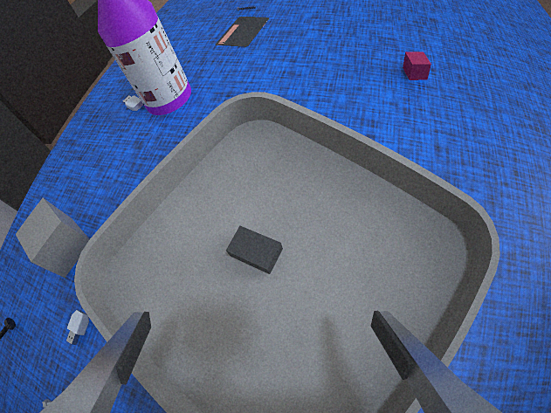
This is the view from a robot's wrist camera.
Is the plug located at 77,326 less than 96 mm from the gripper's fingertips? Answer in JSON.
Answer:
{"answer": false}
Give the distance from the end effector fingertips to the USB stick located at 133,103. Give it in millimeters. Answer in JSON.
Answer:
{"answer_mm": 342}
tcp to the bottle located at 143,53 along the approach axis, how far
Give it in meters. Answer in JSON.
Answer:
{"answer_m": 0.197}
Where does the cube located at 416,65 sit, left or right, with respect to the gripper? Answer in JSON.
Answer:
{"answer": "right"}
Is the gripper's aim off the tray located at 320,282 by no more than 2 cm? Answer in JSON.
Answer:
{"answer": false}
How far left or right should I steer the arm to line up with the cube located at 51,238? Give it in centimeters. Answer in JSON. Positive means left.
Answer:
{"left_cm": 19.0}
